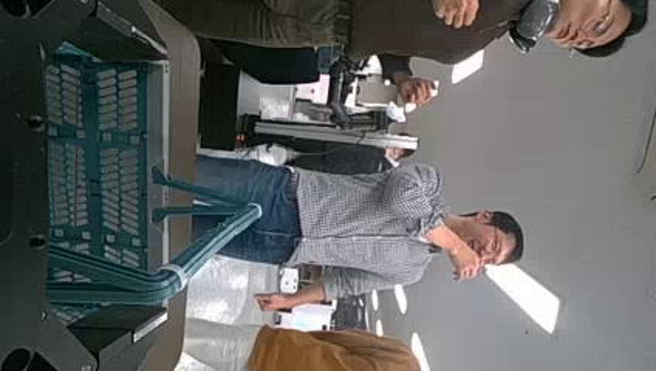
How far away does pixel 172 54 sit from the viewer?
0.629 m

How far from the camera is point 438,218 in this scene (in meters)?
1.049

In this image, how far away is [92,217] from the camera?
0.382m

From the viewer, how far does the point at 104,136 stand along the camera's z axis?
1.192ft

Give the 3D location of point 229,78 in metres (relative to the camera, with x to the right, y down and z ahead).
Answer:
(-0.655, -0.729, 2.185)

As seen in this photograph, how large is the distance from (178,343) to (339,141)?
1606mm

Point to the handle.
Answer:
(195, 258)

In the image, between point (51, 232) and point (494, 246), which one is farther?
point (494, 246)

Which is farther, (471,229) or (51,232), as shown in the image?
(471,229)

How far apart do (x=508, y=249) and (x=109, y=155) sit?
114.3 cm

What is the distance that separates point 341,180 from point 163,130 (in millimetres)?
832

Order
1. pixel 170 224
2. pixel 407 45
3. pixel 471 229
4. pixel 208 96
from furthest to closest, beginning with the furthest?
pixel 208 96
pixel 471 229
pixel 407 45
pixel 170 224

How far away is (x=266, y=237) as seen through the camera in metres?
1.093

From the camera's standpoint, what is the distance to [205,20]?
1058 millimetres

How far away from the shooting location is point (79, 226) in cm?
38.5

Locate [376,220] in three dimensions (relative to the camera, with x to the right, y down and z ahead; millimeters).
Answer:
(153, 102, 1107)

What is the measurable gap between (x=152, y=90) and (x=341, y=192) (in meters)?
0.806

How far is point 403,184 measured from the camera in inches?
40.20
